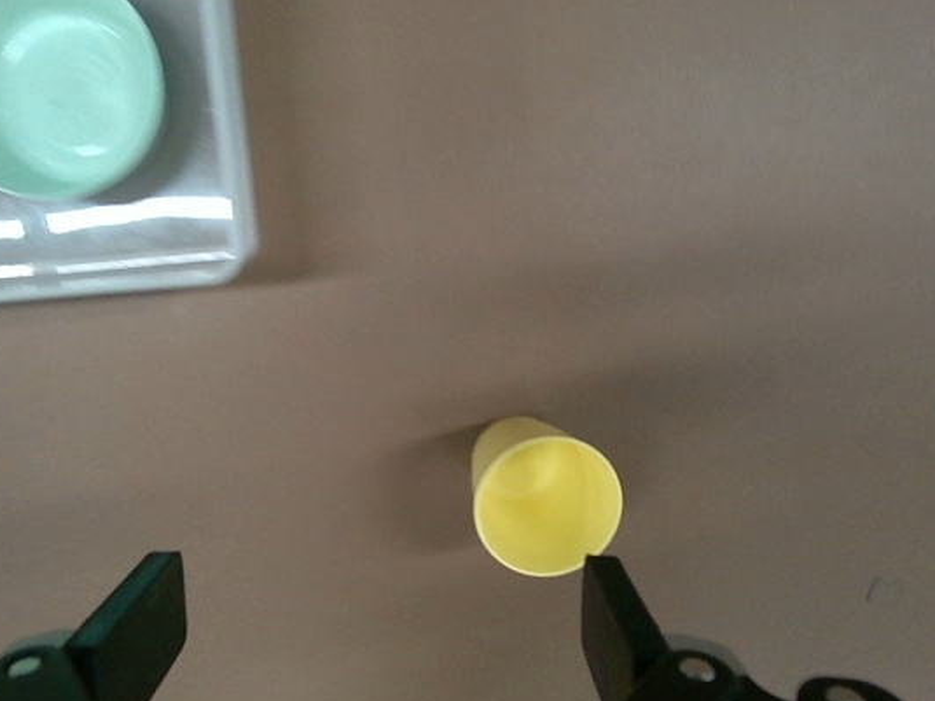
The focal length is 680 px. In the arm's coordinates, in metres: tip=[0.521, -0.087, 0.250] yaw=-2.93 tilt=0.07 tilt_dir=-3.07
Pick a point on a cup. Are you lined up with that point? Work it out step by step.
Cup: at (547, 493)
Spot straight below the gripper: (383, 402)
Error right in the picture ~ 0.099 m
Error up in the picture ~ -0.057 m
Picture right, in the arm's axes = (cos(yaw), sin(yaw)) = (cos(-2.93), sin(-2.93)) = (-0.978, -0.210)
Picture up, in the arm's axes = (-sin(yaw), cos(yaw)) = (0.210, -0.978)
Move = error right * picture right + error up * picture up = 0.099 * (-0.978, -0.210) + (-0.057) * (0.210, -0.978) = (-0.109, 0.035) m
Target = tip + move = (0.521, -0.087) + (-0.109, 0.035) = (0.412, -0.052) m
Length of the move = sqrt((-0.109)**2 + 0.035**2) = 0.114 m
Lined up (within 0.02 m)? 0.114 >= 0.02, so no
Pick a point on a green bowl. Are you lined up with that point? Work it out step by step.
Green bowl: at (34, 65)
Spot straight below the gripper: (383, 402)
Error right in the picture ~ -0.190 m
Error up in the picture ~ 0.198 m
Picture right, in the arm's axes = (cos(yaw), sin(yaw)) = (cos(-2.93), sin(-2.93)) = (-0.978, -0.210)
Picture up, in the arm's axes = (-sin(yaw), cos(yaw)) = (0.210, -0.978)
Move = error right * picture right + error up * picture up = -0.190 * (-0.978, -0.210) + 0.198 * (0.210, -0.978) = (0.227, -0.154) m
Target = tip + move = (0.521, -0.087) + (0.227, -0.154) = (0.748, -0.241) m
Length of the move = sqrt(0.227**2 + (-0.154)**2) = 0.274 m
Lined up (within 0.02 m)? 0.274 >= 0.02, so no
